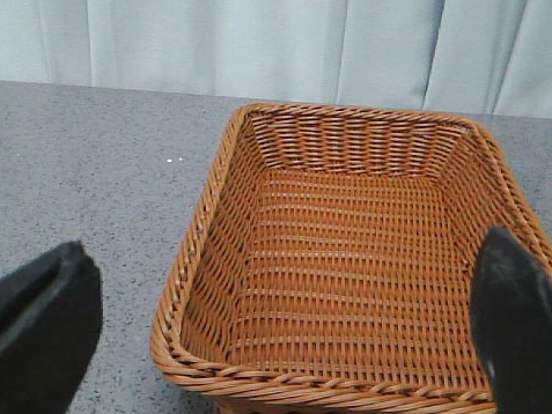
range to the surface at (278,369):
353mm
the surface at (1,66) depth value:
723mm
the surface at (293,378) depth value:
278mm
